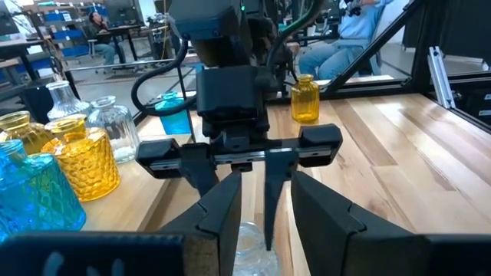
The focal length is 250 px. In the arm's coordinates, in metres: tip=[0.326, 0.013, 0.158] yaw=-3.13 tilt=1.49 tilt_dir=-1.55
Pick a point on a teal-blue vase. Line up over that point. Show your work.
Teal-blue vase: at (40, 204)
Where the gripper would land: below the image
Offset right in the image ≈ -0.222 m
Offset up in the image ≈ 0.099 m
Image right, in the arm's axes = (cos(yaw), sin(yaw)) = (cos(-3.13), sin(-3.13)) = (-1.000, -0.012)
Image up, in the arm's axes = (-sin(yaw), cos(yaw)) = (0.012, -1.000)
Move = offset right · image right + offset up · image up = -0.222 · (-1.000, -0.012) + 0.099 · (0.012, -1.000) = (0.223, -0.096) m
Target = tip + move = (0.326, 0.013) + (0.223, -0.096) = (0.549, -0.083) m
Length of the move = √(0.223² + (-0.096)²) = 0.243 m
Lined up before moving (within 0.02 m)? 0.243 ≥ 0.02, so no
